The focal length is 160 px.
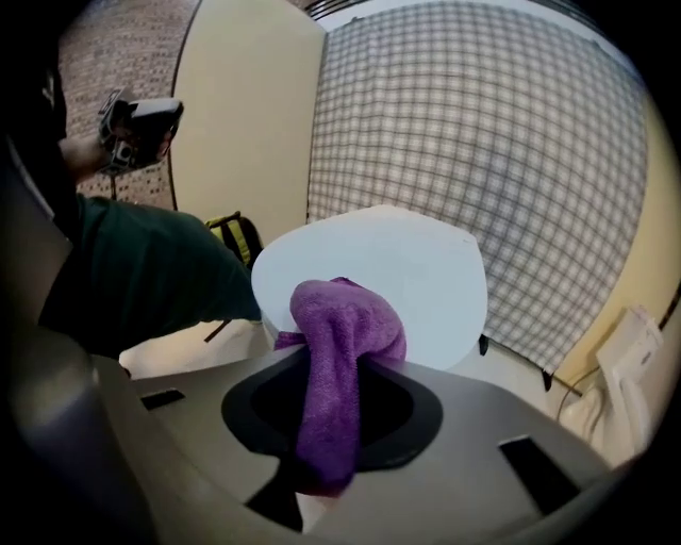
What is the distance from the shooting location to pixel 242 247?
57.8cm

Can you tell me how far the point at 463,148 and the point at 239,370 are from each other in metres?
0.90

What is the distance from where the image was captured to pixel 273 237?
1058 mm

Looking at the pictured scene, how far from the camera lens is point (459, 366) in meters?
0.61

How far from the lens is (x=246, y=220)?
0.58 metres

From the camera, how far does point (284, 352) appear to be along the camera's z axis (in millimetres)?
87

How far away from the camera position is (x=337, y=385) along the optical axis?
0.283 feet

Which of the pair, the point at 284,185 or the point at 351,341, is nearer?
the point at 351,341

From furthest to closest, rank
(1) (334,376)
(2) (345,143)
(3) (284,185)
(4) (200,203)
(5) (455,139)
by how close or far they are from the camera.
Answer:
1. (3) (284,185)
2. (2) (345,143)
3. (4) (200,203)
4. (5) (455,139)
5. (1) (334,376)

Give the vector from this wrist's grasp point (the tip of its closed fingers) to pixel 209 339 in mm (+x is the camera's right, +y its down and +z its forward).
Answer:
(-612, 263, 488)

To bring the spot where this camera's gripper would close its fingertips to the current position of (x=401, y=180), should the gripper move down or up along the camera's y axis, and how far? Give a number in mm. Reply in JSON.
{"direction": "up", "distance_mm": 501}

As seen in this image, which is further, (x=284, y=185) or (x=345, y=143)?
(x=284, y=185)

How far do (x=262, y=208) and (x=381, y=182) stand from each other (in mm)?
711

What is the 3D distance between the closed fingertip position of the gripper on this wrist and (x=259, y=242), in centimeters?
68.5

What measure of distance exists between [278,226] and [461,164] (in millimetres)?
1097

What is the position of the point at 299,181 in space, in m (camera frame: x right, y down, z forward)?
(-0.293, -0.639, 1.028)

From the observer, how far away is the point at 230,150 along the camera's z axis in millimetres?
584

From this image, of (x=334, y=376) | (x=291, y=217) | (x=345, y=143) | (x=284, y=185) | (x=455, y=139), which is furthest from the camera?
(x=291, y=217)

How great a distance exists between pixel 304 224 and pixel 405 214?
2.883 ft

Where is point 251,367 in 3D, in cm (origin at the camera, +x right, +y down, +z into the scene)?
(-4.5, 4.8, 6.7)

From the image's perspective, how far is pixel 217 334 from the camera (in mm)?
621

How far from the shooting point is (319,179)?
3.363ft

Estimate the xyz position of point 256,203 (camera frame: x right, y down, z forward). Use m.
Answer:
(-0.500, -0.405, 0.851)

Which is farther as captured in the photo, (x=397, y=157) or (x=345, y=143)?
(x=345, y=143)

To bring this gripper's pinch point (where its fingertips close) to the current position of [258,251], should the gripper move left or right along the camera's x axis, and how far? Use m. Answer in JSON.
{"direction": "left", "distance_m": 0.358}

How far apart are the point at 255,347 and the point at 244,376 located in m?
0.69

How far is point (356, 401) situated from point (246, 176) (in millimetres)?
1022
